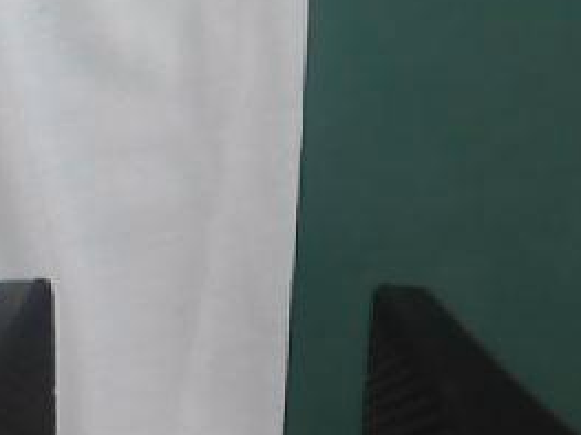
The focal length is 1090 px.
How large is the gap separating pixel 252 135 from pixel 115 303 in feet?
0.200

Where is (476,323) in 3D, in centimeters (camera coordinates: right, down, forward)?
(5.4, 3.0, 33.1)

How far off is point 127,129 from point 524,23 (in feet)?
0.404

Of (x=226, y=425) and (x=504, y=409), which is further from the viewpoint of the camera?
(x=226, y=425)

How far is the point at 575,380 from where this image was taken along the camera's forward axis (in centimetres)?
33.4

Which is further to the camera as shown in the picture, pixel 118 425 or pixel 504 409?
pixel 118 425

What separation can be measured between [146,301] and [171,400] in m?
0.028

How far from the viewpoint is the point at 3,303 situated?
111 mm

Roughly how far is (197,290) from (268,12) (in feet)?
0.271

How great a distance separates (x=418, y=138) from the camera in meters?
0.328

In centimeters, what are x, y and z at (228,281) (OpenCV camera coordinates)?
(-1.8, 1.8, 32.0)

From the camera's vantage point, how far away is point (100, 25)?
0.303 metres

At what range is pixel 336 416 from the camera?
1.075ft

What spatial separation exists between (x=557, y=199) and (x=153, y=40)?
12.8 cm

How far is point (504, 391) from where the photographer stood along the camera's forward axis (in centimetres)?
9.9

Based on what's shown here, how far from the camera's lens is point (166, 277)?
1.027 feet

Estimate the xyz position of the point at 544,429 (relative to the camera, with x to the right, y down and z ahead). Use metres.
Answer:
(0.020, 0.017, 0.094)

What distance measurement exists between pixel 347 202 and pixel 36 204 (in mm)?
92

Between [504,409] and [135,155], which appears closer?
[504,409]

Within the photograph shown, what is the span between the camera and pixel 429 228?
329mm

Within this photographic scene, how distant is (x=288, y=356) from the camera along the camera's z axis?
326 mm
